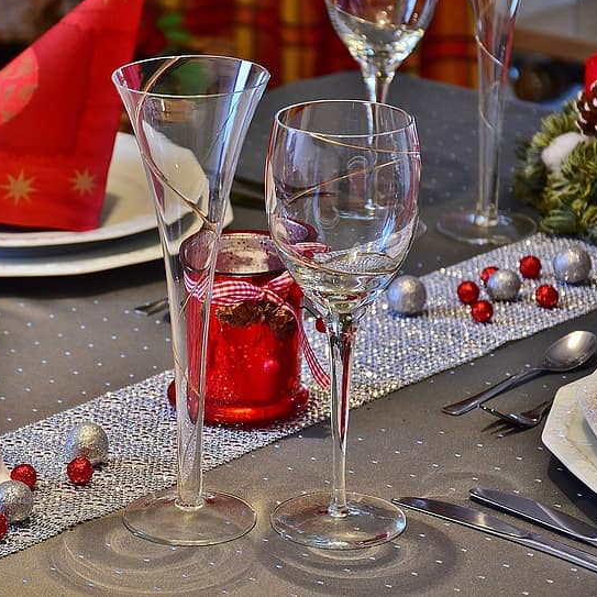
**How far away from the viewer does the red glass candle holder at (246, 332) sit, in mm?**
about 964 mm

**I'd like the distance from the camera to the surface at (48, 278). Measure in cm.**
about 118.1 cm

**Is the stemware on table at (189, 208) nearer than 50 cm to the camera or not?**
nope

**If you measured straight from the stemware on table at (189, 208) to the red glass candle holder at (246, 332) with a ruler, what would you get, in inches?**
about 5.5 in

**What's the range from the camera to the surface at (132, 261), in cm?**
about 115.6 cm

